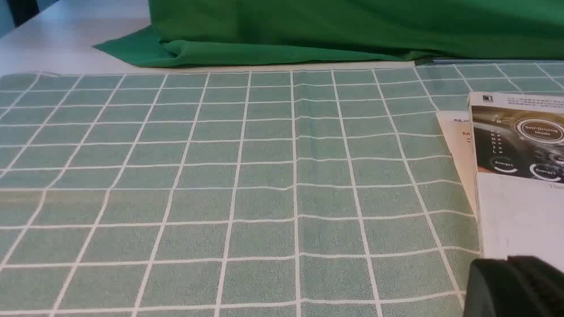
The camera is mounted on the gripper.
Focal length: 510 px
1. For this image, is point (509, 53) less than 1.2 meters away from the camera?
A) No
B) Yes
B) Yes
2. Looking at this photo, what's the depth of point (433, 7)?
A) 0.251 meters
B) 1.149 meters
C) 0.117 meters
D) 0.537 meters
D) 0.537 meters
3. What is the distance between the camera and point (9, 138)?
A) 0.434 meters
B) 0.880 meters
C) 0.214 meters
D) 0.106 meters
A) 0.434 meters
4. Report the depth value at point (433, 4).
A) 0.057 meters
B) 0.120 meters
C) 0.253 meters
D) 0.535 meters
D) 0.535 meters
5. What's the as-the-crow-flies distance from point (433, 4) to point (117, 27)?
A) 0.207 meters
B) 0.387 meters
C) 0.721 meters
D) 1.345 meters
B) 0.387 meters
6. how far away is point (9, 138) from point (266, 8)
A) 0.120 meters
B) 0.267 meters
C) 0.179 meters
D) 0.399 meters
B) 0.267 meters
